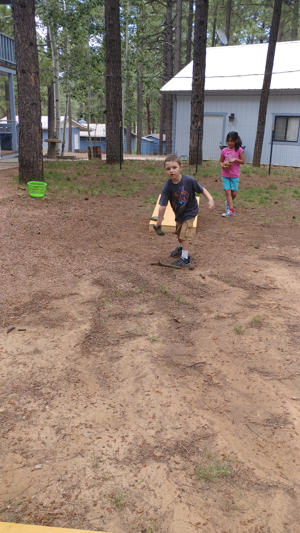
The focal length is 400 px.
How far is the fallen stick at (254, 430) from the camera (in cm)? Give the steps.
Edges: (245, 422), (263, 439)
Actual span ≈ 14.8 cm
Span in pixels = √((263 − 245)² + (439 − 422)²) = 25 px
Depth = focal length × actual span ÷ span in pixels = 400 × 14.8 ÷ 25 = 236.8 cm
